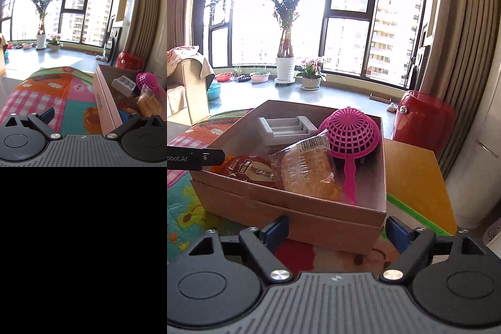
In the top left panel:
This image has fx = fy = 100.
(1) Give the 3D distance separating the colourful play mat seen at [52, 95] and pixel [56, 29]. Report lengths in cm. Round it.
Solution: 284 cm or so.
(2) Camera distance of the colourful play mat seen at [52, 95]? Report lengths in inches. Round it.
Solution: It's about 9 in away.
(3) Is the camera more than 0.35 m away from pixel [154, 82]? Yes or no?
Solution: no
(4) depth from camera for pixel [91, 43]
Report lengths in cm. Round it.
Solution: Estimated at 271 cm.
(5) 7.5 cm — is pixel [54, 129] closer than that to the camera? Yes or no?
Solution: no
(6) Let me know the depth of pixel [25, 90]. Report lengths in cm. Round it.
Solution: Looks like 22 cm.
